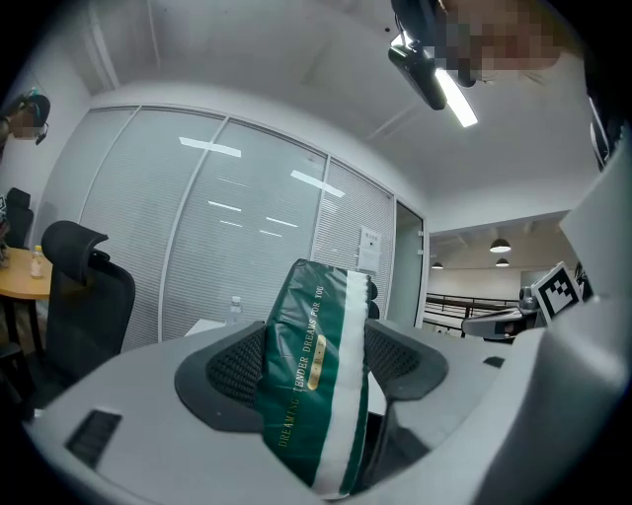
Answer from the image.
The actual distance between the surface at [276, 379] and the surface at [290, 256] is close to 1.15 meters.
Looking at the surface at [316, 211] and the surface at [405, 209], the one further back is the surface at [405, 209].
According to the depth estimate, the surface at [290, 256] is 1.20 meters from the camera.
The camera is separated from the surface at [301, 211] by 1.27 meters.
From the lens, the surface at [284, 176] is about 1.23 meters away.
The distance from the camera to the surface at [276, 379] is 0.06 meters.
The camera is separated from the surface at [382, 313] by 1.61 meters.
